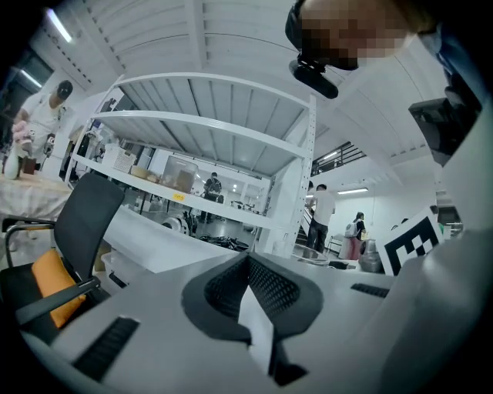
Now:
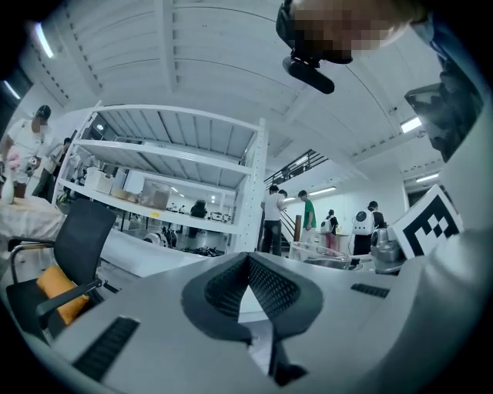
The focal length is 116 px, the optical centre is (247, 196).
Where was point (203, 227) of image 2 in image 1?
[242, 219]
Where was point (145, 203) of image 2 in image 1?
[168, 184]
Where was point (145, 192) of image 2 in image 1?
[168, 171]
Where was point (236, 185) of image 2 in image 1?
[273, 172]
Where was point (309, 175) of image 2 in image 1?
[340, 171]
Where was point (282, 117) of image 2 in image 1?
[323, 103]
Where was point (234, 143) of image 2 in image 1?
[276, 122]
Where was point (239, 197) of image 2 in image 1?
[276, 186]
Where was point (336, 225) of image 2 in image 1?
[362, 230]
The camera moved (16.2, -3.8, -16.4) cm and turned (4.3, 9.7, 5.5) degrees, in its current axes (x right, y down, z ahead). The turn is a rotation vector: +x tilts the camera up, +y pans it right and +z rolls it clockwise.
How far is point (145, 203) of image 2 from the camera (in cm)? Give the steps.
Same point in image 1: (168, 184)
Lens distortion: too large to triangulate
Estimated depth ~ 81.0 cm
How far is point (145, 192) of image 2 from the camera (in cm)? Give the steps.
Same point in image 1: (168, 171)
Lens distortion: too large to triangulate
Estimated depth ~ 82.0 cm
